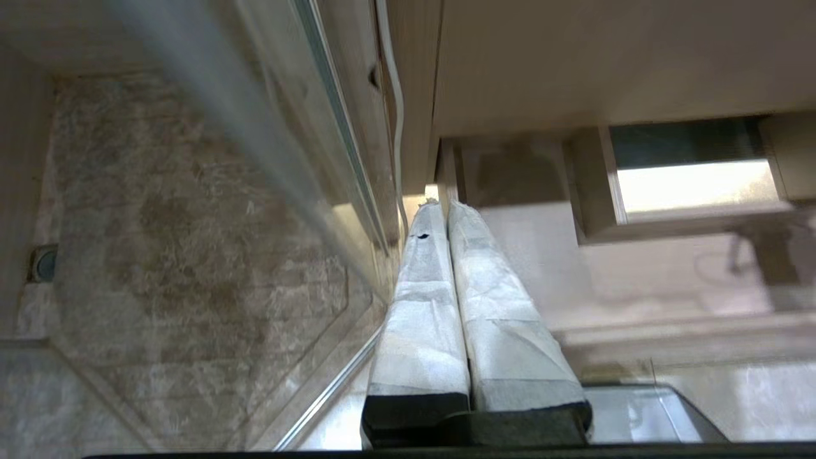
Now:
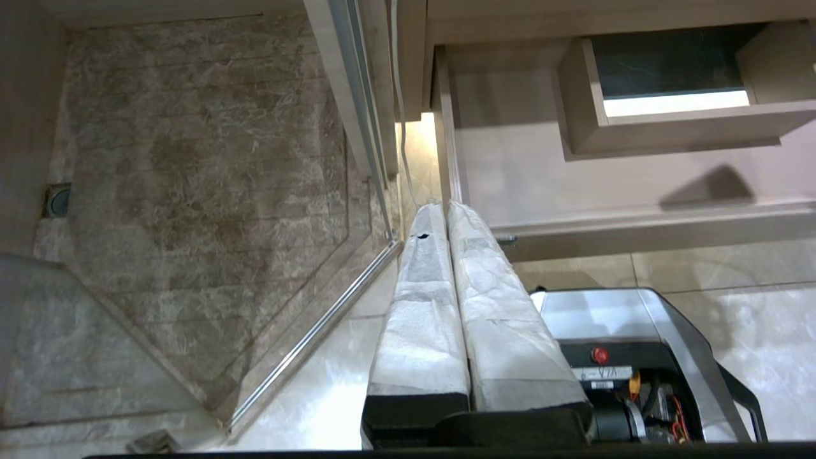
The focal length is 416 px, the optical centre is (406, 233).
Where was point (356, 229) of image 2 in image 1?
[356, 298]
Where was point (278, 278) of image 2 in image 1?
[275, 351]
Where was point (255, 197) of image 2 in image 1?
[250, 263]
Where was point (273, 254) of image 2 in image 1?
[269, 325]
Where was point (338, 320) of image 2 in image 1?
[338, 397]
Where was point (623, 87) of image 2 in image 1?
[639, 156]
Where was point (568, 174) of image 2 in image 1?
[582, 259]
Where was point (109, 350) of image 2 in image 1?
[97, 429]
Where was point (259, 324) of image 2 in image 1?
[254, 401]
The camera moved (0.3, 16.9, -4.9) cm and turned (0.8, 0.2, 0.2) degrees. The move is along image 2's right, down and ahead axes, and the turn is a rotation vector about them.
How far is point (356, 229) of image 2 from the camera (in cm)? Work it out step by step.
Same point in image 1: (356, 298)
Lens distortion: small
Corrected for the turn = (356, 298) rotated by (-0.8, -0.2, -0.2) degrees = (355, 304)
Shift in y = 304 - 229 = 75 px
Pixels from centre = 304 - 233 = 71 px
Depth = (focal length * move down - pixels from centre * move ahead) / shift = (416 * 16.9 - 71 * (-4.9)) / 75 = (7030.4 - (-347.9)) / 75 = 7378.3 / 75 = 98.4 cm
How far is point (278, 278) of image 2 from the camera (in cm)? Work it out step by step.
Same point in image 1: (275, 351)
Lens distortion: small
Corrected for the turn = (275, 351) rotated by (-0.8, -0.2, -0.2) degrees = (273, 358)
Shift in y = 358 - 278 = 80 px
Pixels from centre = 358 - 233 = 125 px
Depth = (focal length * move down - pixels from centre * move ahead) / shift = (416 * 16.9 - 125 * (-4.9)) / 80 = (7030.4 - (-612.5)) / 80 = 7642.9 / 80 = 95.5 cm
